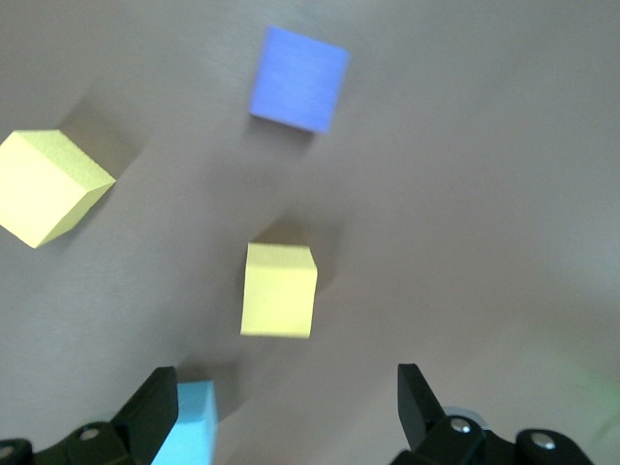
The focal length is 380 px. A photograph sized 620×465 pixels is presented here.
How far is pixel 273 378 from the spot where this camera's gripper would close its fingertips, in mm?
267

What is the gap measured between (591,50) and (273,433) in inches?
20.23

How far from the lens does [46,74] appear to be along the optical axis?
0.30 metres

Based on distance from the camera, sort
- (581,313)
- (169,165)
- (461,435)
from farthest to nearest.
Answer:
(581,313) > (169,165) > (461,435)

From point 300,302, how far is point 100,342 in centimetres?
21.5

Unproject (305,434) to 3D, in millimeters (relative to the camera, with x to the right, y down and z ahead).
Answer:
(-8, 235, 437)

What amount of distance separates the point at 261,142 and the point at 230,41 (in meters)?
0.09

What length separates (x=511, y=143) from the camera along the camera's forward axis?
367 millimetres

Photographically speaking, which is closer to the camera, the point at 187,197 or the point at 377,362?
the point at 187,197

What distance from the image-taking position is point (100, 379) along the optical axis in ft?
1.26

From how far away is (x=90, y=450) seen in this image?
0.312 ft

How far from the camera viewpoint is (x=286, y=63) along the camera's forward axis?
270mm

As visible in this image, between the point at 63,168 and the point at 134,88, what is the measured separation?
8.9cm

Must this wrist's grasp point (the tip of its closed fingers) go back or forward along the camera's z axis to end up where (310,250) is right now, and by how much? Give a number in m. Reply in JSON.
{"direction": "forward", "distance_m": 0.209}

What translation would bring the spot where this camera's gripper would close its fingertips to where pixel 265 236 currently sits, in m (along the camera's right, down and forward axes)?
(-0.034, -0.057, 0.200)

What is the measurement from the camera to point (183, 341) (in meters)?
0.38

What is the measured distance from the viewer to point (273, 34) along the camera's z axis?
26.4cm

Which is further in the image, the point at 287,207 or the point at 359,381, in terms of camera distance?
the point at 359,381

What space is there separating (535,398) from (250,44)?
517 millimetres

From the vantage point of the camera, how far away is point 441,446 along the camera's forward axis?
0.10 meters

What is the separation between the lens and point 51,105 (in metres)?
0.31

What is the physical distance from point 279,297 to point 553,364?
365 mm

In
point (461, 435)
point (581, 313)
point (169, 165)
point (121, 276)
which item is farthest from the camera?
point (581, 313)

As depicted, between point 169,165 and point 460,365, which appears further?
point 460,365

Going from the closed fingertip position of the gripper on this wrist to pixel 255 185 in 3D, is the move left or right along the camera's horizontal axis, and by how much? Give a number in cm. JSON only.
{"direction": "left", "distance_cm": 4.2}

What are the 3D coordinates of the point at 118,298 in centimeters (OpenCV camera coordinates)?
(-18.9, 6.3, 36.3)

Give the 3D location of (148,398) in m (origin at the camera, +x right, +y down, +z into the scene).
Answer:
(-0.054, 0.054, 0.122)
